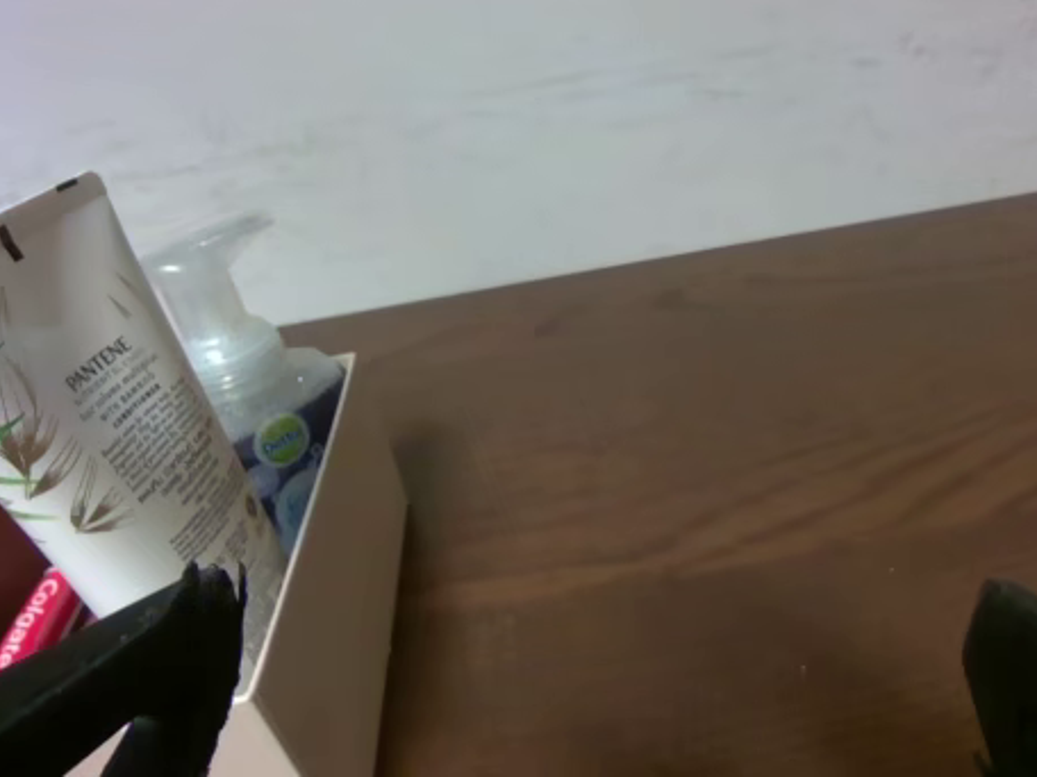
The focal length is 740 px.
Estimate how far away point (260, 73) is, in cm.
51.1
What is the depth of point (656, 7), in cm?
51.3
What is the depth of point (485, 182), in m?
0.565
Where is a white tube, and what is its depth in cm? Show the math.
Position in the image: (96, 391)
Edge pixels: (3, 503), (207, 399)
Size in the image = sqrt((207 - 3)^2 + (503 - 399)^2) = 229 px
Actual size ≈ 6.0 cm
Distance = focal length * actual size / size in the image = 740 * 6.0 / 229 = 19.4 cm
